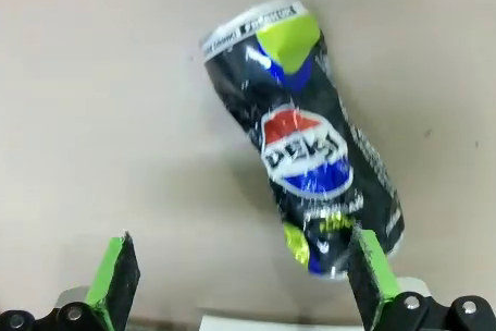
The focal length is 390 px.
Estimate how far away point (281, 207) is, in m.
0.193
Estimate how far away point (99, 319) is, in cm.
9.1
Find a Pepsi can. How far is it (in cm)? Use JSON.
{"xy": [267, 61], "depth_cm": 16.0}
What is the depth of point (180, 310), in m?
0.256
